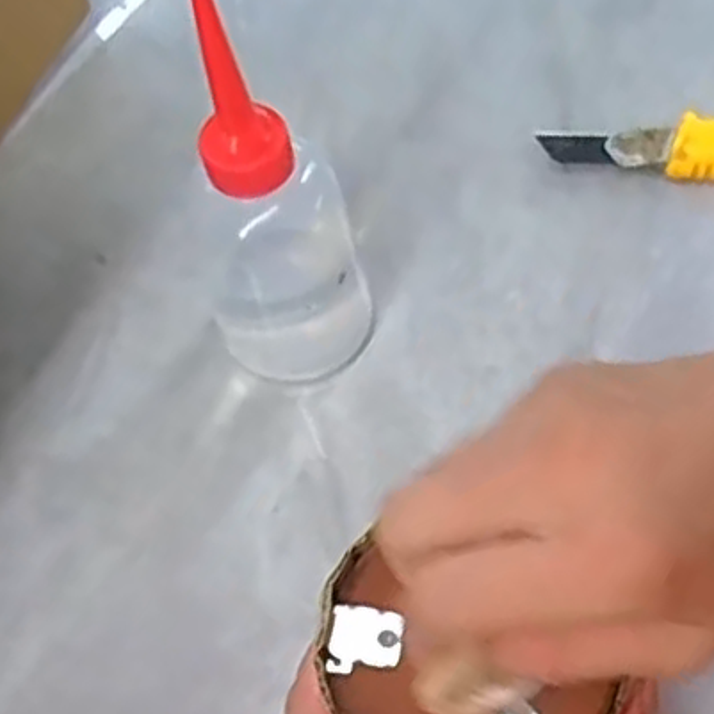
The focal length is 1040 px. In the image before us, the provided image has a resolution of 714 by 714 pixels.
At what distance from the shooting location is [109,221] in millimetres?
486

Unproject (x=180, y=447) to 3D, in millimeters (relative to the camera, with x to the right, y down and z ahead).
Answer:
(-70, 37, 426)

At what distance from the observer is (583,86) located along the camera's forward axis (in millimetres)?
500

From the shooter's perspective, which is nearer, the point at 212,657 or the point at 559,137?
the point at 212,657

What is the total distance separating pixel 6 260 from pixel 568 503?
13.49 inches

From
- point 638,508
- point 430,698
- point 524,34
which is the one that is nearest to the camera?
point 638,508

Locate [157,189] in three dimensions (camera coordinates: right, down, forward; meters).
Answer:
(-0.089, -0.074, 0.488)

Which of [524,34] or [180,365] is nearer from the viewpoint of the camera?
[180,365]

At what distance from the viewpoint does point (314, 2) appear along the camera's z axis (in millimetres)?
540

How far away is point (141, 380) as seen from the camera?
0.442 meters

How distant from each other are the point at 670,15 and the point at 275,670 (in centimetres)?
36.5

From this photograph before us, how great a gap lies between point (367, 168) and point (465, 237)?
0.192 ft

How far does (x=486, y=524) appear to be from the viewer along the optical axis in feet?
0.739

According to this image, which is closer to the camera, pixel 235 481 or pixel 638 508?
pixel 638 508

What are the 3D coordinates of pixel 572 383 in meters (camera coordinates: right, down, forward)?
(0.050, 0.006, 0.237)

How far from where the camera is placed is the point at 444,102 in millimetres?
504

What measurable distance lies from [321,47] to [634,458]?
1.182 feet

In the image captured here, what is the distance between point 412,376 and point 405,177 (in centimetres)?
10.3

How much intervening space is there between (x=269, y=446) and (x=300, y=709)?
146 mm

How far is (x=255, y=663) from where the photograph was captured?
0.376 metres

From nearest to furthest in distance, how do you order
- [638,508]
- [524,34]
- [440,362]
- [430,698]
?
[638,508] → [430,698] → [440,362] → [524,34]

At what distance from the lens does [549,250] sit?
0.457 meters

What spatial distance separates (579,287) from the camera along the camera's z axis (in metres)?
0.450
